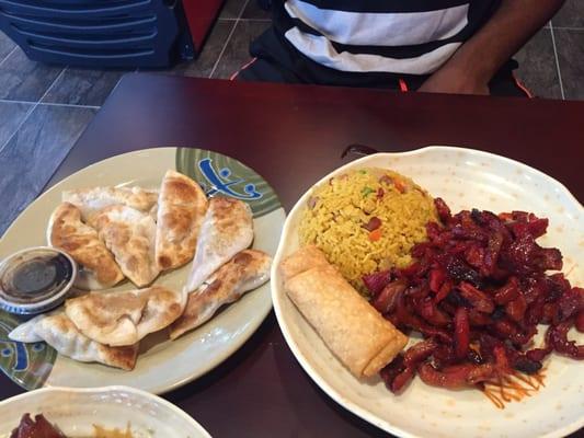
The estimated width of the yellow fried rice at 356,226 is 11cm.
The true width of the egg roll at 342,317 is 4cm.
The actual length of the fried dumpling at 73,342 is close to 9cm.
The longest visible dimension of the egg roll at 342,317 is 10cm.
From the viewpoint of this photo, the egg roll at 342,317 is 60cm away.
